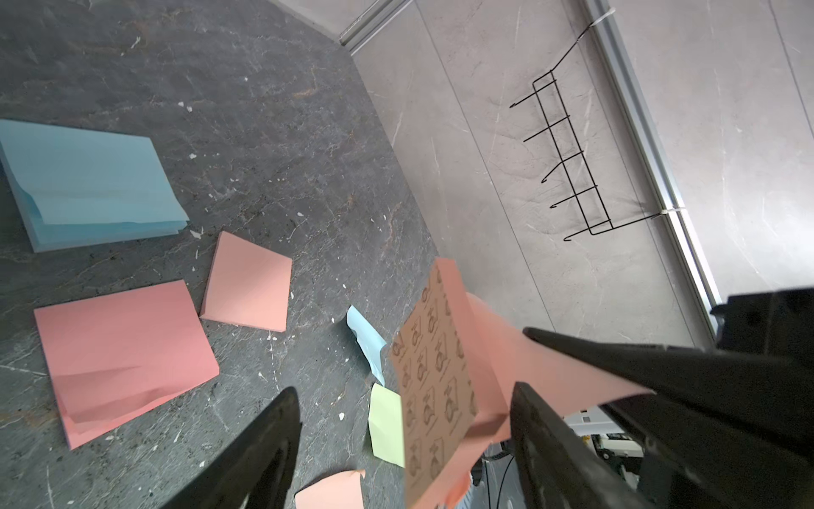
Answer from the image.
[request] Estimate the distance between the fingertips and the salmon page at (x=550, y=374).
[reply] Approximately 5.4 cm.
